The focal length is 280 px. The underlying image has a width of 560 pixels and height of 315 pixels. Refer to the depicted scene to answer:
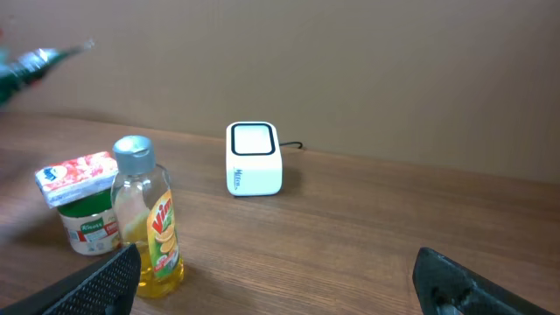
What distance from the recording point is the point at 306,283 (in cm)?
31.0

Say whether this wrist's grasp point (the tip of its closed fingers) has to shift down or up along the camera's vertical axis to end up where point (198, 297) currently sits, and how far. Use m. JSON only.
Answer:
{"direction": "down", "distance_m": 0.110}

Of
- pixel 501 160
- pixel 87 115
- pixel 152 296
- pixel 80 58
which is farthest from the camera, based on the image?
pixel 87 115

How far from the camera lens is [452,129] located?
53.9 centimetres

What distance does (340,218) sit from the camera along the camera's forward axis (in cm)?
41.7

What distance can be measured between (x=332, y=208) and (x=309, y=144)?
0.223 m

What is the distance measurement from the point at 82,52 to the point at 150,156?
62.9 centimetres

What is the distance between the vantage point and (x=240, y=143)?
475 mm

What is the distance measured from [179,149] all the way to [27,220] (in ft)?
0.937

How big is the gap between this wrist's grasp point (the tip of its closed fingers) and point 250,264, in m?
0.256

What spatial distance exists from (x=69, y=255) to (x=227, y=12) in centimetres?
48.3

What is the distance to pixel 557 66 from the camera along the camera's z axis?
45.6cm

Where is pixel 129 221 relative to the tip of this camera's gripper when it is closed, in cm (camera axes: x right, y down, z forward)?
(-13.0, 2.2, 15.4)

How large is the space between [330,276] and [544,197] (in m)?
0.439

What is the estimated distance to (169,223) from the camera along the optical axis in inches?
10.63

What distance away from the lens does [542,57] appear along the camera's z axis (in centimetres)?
45.7

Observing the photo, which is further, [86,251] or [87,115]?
[87,115]

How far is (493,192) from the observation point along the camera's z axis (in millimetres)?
495

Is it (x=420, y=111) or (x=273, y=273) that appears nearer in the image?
(x=273, y=273)

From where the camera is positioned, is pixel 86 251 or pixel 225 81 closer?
pixel 86 251

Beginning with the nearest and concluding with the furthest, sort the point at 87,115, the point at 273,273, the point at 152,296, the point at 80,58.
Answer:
the point at 152,296 < the point at 273,273 < the point at 80,58 < the point at 87,115

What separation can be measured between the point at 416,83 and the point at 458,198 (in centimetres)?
21.5

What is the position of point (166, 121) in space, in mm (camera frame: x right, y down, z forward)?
(-275, -89, 706)

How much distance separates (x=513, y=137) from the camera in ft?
1.702

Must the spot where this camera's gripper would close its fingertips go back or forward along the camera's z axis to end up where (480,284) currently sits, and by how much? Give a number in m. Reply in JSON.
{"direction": "back", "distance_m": 0.027}

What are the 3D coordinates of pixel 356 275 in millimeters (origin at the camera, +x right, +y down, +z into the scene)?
(91, 135, 322)

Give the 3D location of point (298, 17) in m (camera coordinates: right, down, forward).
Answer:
(0.040, -0.259, 0.527)
